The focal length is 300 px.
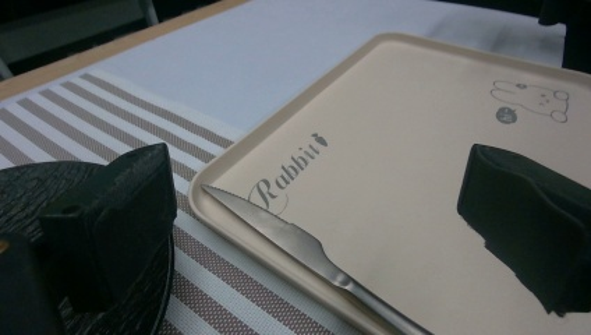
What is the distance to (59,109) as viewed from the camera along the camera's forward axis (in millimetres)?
309

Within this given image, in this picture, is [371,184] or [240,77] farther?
[240,77]

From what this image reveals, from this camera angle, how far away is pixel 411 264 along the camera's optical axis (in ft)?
0.602

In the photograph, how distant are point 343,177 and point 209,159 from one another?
11.2 cm

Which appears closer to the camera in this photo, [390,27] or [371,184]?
[371,184]

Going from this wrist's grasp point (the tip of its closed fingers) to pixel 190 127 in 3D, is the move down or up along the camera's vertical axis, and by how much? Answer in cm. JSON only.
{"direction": "up", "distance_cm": 4.4}

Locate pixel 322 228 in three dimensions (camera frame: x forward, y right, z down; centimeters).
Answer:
(20.3, 1.9, 4.1)

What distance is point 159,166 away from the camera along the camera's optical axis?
0.257ft

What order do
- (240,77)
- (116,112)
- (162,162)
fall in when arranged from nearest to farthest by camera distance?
(162,162), (116,112), (240,77)

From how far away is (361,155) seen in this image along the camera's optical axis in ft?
0.841

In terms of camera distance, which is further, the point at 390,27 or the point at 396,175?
the point at 390,27

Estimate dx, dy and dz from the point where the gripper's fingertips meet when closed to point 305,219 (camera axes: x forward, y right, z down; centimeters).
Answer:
(9.6, -0.3, 3.0)

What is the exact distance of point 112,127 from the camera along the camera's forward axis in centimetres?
28.6

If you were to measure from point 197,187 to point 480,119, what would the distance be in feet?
0.894

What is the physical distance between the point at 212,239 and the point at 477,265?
16.7 centimetres

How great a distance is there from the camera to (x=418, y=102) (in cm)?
31.8

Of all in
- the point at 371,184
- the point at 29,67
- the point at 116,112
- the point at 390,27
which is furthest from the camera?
the point at 29,67

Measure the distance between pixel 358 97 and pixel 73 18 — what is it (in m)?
1.579

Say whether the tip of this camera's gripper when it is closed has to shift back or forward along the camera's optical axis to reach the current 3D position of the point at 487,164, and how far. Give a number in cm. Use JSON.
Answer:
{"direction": "back", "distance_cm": 3.5}

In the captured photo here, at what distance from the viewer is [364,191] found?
8.93 inches

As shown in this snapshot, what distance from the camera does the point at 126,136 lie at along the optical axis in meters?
0.278

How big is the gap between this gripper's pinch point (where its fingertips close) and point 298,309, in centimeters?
9.2

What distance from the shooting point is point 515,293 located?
170mm

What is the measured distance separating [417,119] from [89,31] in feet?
5.407

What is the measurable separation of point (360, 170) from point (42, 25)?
1661 mm

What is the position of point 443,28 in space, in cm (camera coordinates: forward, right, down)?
(46.7, 23.4, -21.5)

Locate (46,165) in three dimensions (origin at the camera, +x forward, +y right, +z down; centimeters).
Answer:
(21.9, -18.1, -0.1)
